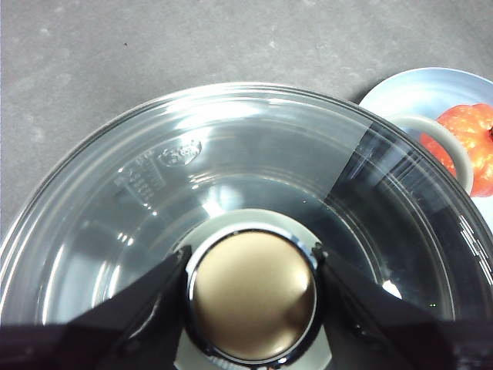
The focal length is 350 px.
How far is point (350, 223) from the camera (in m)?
0.204
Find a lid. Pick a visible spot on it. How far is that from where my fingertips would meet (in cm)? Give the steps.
Where the fingertips would meet: pixel (252, 256), depth ≈ 13.3 cm
Lid: pixel (201, 153), depth ≈ 19.6 cm
Forward = object depth - fingertip depth = 19.6 - 13.3 = 6.3 cm
Right of the fingertips ≈ -2.8 cm
Down from the fingertips ≈ -4.5 cm
Total distance = sqrt(forward^2 + right^2 + down^2) = sqrt(6.3^2 + (-2.8)^2 + (-4.5)^2) = 8.2 cm
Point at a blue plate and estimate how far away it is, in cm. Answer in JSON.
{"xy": [425, 92], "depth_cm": 34.5}
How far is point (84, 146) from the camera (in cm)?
17.8
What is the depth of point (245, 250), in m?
0.105
